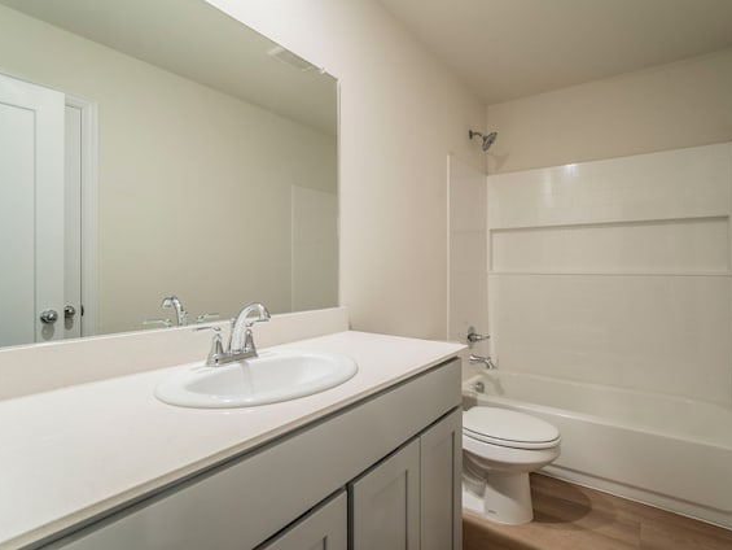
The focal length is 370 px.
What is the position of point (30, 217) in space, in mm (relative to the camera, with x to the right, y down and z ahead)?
(-755, -130, 878)

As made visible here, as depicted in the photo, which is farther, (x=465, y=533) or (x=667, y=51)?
(x=667, y=51)

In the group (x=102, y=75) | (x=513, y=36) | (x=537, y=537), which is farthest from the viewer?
(x=513, y=36)

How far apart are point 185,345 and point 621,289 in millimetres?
2595

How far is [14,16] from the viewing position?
862 mm

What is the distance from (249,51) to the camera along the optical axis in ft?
4.29

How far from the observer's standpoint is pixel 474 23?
1.96 meters

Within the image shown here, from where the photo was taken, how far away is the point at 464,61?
232 cm

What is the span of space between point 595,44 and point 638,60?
1.27ft

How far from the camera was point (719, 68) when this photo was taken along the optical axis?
211 centimetres

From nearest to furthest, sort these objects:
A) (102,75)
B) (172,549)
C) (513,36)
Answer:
1. (172,549)
2. (102,75)
3. (513,36)

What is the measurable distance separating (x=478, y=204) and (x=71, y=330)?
2541 mm

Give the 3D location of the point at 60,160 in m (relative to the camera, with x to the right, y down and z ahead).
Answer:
(-0.72, -0.27, 0.91)

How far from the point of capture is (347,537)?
0.82m

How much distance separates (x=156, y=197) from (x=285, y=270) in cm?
49

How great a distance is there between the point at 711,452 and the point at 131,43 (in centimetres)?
269

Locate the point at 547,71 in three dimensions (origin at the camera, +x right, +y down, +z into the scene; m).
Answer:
(1.22, -1.36, 2.41)

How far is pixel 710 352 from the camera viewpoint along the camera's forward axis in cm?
213

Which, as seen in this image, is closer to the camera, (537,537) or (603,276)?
(537,537)

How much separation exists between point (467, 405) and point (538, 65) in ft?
7.23

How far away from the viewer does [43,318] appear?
90 centimetres

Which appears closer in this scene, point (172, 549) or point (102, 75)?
point (172, 549)

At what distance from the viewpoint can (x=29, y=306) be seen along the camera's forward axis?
2.90ft
